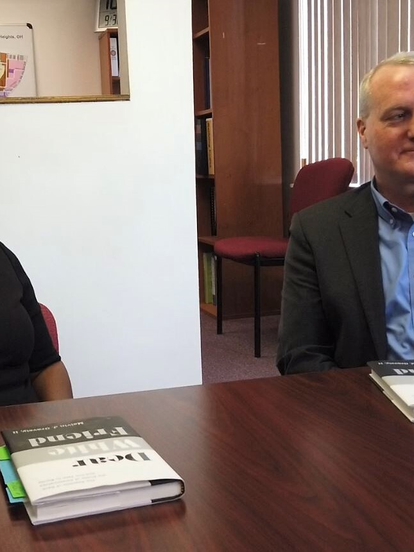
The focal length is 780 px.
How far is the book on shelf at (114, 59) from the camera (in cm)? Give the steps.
Edge pixels: (113, 37), (115, 76)
Physical span ≈ 26.5 cm
Span in pixels = √((115 − 113)² + (76 − 37)²) = 39 px
Distance = focal length × physical span / span in pixels = 780 × 26.5 / 39 = 530.0 cm
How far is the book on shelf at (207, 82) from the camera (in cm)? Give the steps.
Edge pixels: (206, 56), (207, 108)
Physical span ≈ 35.4 cm
Span in pixels = √((207 − 206)² + (108 − 56)²) = 52 px
Distance = focal length × physical span / span in pixels = 780 × 35.4 / 52 = 531.0 cm
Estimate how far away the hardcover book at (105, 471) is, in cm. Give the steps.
Edge pixels: (23, 503), (179, 475)
Physical span ≈ 18.7 cm
Span in pixels = √((179 − 23)² + (503 − 475)²) = 158 px
Distance = focal length × physical span / span in pixels = 780 × 18.7 / 158 = 92.3 cm
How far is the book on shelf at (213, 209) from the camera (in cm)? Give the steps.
Edge pixels: (213, 185), (214, 234)
Physical span ≈ 34.4 cm
Span in pixels = √((214 − 213)² + (234 − 185)²) = 49 px
Distance = focal length × physical span / span in pixels = 780 × 34.4 / 49 = 547.6 cm
